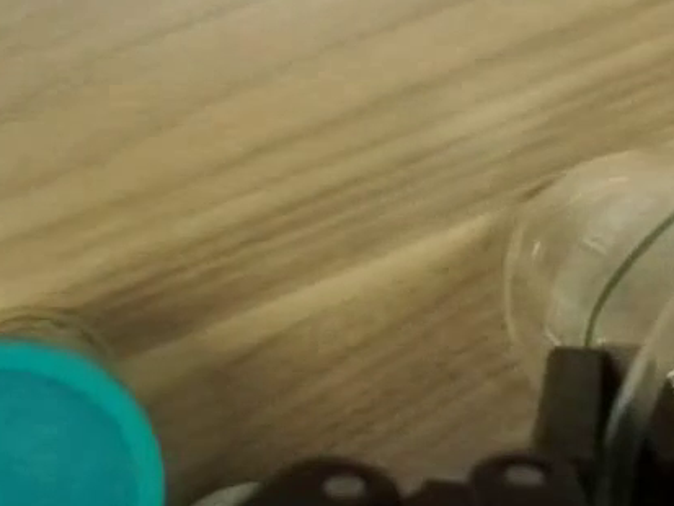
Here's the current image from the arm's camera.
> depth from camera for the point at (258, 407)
The depth of the point at (258, 407) is 10.1 inches.
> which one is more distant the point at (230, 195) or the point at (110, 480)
As for the point at (230, 195) and the point at (110, 480), the farther away is the point at (230, 195).
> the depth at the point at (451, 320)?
The point at (451, 320) sits 10.2 inches from the camera.
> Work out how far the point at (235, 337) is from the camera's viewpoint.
Relative to the camera, the point at (235, 337) sits at a depth of 10.0 inches.
